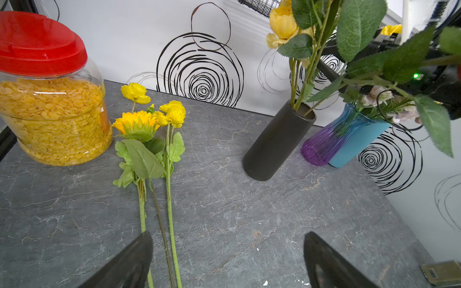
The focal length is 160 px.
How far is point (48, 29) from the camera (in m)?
0.220
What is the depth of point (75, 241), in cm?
25.2
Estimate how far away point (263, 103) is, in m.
0.704
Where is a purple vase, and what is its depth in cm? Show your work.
Position in the image: (322, 146)
Edge pixels: (326, 125), (343, 144)
Size in pixels = √((343 − 326)² + (144 − 125)²) = 25 px
Physical size ≈ 8.2 cm
Distance = focal length × physical size ÷ size in pixels = 160 × 8.2 ÷ 25 = 52.5 cm
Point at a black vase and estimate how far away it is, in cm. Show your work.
Position in the image: (277, 141)
Edge pixels: (264, 129), (292, 151)
Size in pixels = √((292 − 264)² + (151 − 129)²) = 36 px
Physical size ≈ 8.0 cm
Distance = focal length × physical size ÷ size in pixels = 160 × 8.0 ÷ 36 = 35.6 cm
